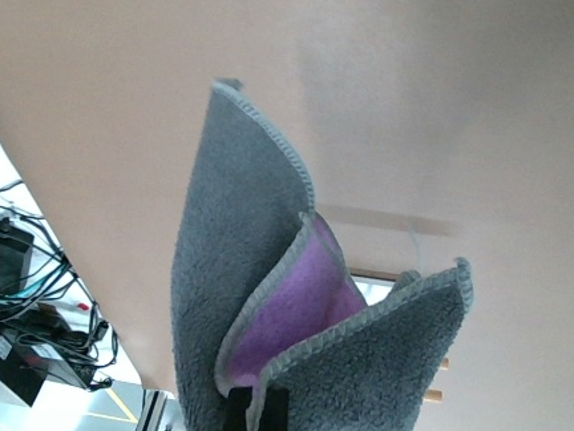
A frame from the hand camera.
please estimate depth for the surface at column 190, row 104
No need to be exact. Answer: Around 20 inches
camera-to-surface at column 553, row 411 minus camera-to-surface at column 230, row 298? No need to be exact. Answer: Around 28 inches
Does the gap between the lens and the surface at column 456, row 63 exceed 20 inches? Reply YES or NO. Answer: NO
